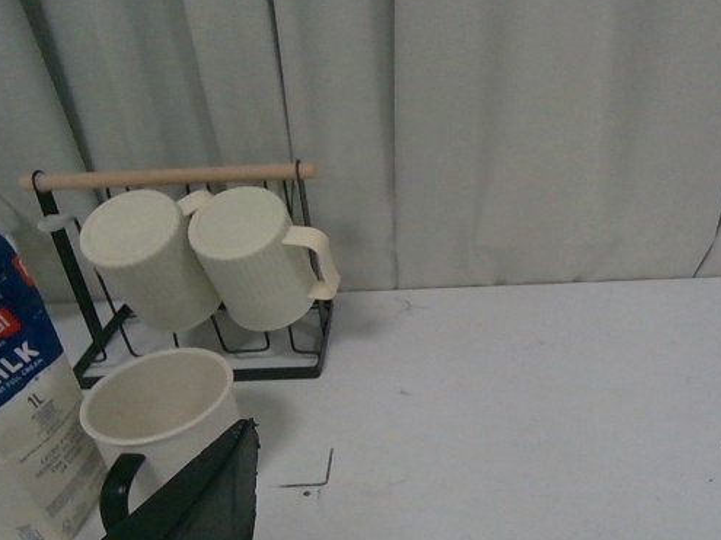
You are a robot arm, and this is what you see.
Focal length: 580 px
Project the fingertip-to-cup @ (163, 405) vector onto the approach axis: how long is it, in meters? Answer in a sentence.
Depth-wise, along the approach, the cup @ (163, 405) lies in front of the fingers by 0.252 m.
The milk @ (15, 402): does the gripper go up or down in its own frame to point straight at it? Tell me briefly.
Move the gripper down.
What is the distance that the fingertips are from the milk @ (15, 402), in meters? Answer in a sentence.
The separation between the fingertips and the milk @ (15, 402) measures 0.343 m.
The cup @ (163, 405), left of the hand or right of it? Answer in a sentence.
In the photo, the cup @ (163, 405) is found to the left of the gripper.
